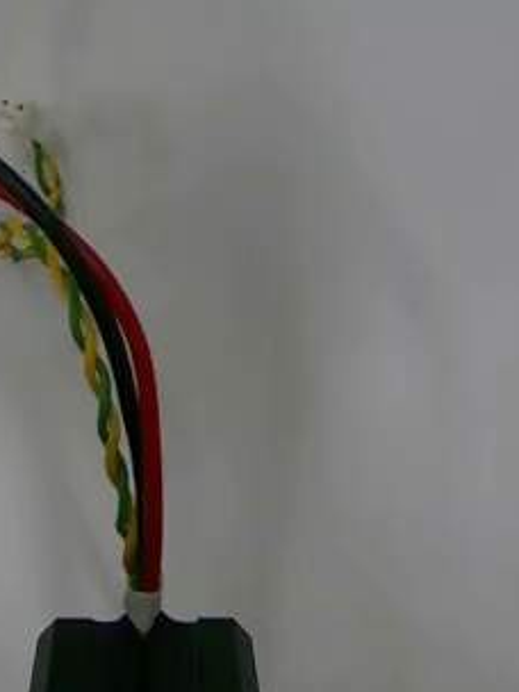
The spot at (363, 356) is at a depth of 0.131 meters.
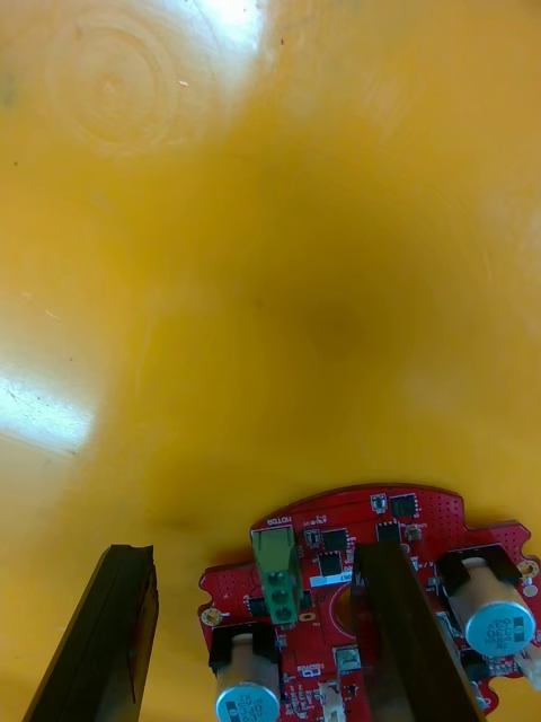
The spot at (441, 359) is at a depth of 0.096 meters.
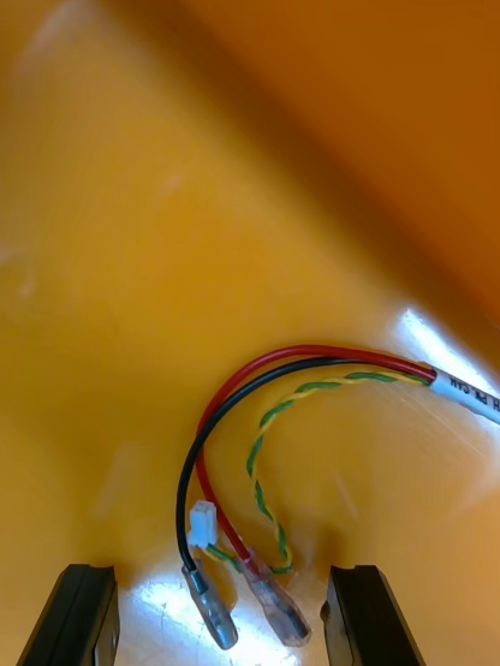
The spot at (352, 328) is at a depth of 0.095 meters.
